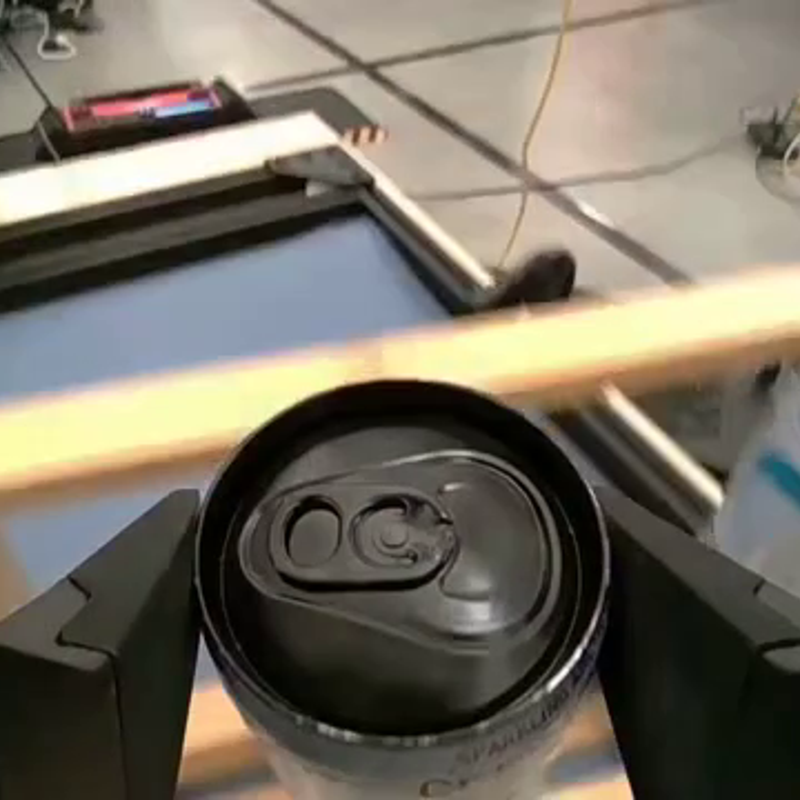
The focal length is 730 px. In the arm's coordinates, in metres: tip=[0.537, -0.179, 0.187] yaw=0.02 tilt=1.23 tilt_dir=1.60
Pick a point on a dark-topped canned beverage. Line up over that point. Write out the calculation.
Dark-topped canned beverage: pixel (378, 545)
Where the gripper would land: (387, 525)
Gap right in the image ≈ -0.002 m
Gap up in the image ≈ -0.015 m
Image right, in the arm's axes = (cos(yaw), sin(yaw)) = (cos(0.02), sin(0.02)) = (1.000, 0.020)
Image up, in the arm's axes = (-sin(yaw), cos(yaw)) = (-0.020, 1.000)
Move = gap right · image right + gap up · image up = -0.002 · (1.000, 0.020) + (-0.015) · (-0.020, 1.000) = (-0.002, -0.015) m
Goal = tip + move = (0.537, -0.179) + (-0.002, -0.015) = (0.535, -0.194) m
Distance to move = √((-0.002)² + (-0.015)²) = 0.015 m
Lined up before the move (within 0.02 m)? 0.015 < 0.02, so yes
